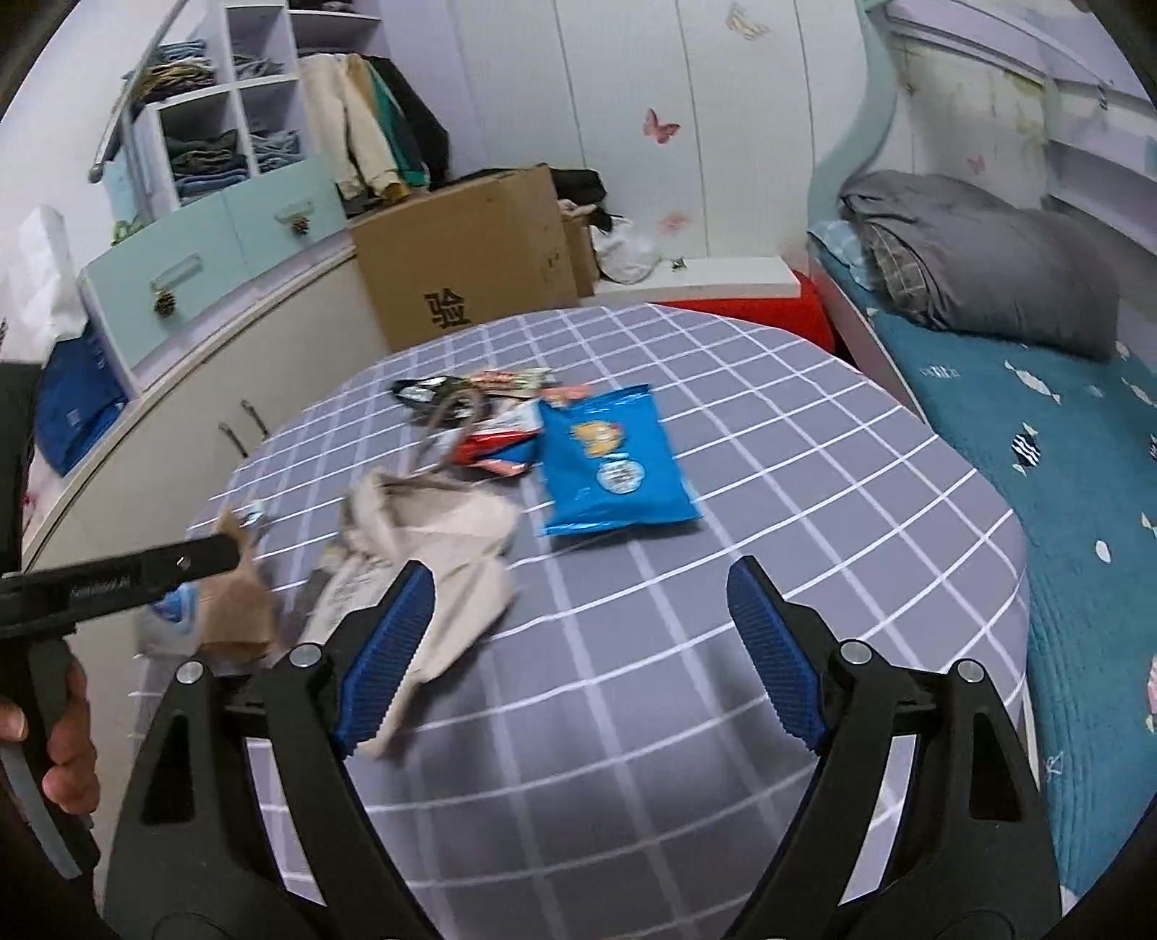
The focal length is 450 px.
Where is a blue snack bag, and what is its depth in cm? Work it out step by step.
Position in the image: (608, 465)
Opposite edges: (542, 468), (671, 452)
Apparent size = sqrt((671 - 542)^2 + (468 - 452)^2) = 130 px
Physical size ≈ 6.6 cm
Distance = focal length * physical size / apparent size = 450 * 6.6 / 130 = 22.8 cm
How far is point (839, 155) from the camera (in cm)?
108.0
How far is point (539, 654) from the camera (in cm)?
16.6
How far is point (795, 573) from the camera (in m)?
0.168
